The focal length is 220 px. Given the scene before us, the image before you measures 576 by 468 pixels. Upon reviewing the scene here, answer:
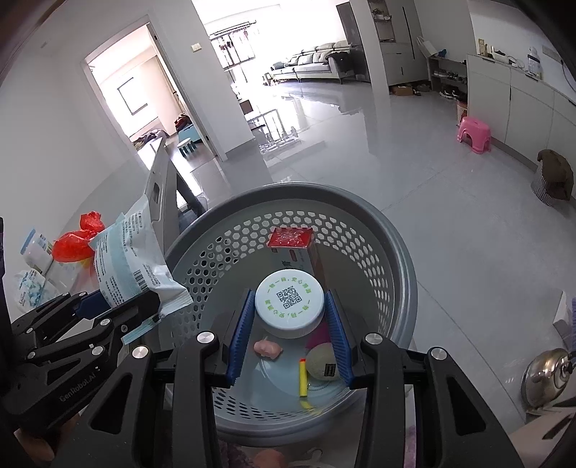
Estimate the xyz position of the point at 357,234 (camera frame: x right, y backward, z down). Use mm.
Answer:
(71, -223, -12)

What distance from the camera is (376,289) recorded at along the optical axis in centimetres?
22.1

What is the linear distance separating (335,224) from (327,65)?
451.9cm

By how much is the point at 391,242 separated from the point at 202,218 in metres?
0.211

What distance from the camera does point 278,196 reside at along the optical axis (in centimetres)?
25.7

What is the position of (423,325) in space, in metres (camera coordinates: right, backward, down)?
(0.525, -0.712, 0.312)

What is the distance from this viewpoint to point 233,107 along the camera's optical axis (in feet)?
6.158

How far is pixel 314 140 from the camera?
188.6 cm

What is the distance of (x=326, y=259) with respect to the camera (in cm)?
29.7

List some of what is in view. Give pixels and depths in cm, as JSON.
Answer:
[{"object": "green printed code", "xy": [288, 302], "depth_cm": 11.5}, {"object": "pink scrap", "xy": [267, 348], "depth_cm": 35.4}, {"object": "pale ball", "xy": [324, 365], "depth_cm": 30.4}, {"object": "red-topped carton", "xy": [289, 239], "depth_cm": 26.7}, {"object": "yellow stick", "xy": [303, 377], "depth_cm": 31.2}]

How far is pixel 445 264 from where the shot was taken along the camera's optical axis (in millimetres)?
824

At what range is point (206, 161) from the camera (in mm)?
2383

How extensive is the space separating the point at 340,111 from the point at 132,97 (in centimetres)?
529.4

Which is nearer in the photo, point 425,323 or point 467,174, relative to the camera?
point 425,323

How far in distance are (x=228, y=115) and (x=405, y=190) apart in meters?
1.812

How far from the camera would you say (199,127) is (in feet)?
6.882

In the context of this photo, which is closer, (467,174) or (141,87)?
(467,174)

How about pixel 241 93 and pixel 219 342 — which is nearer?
pixel 219 342
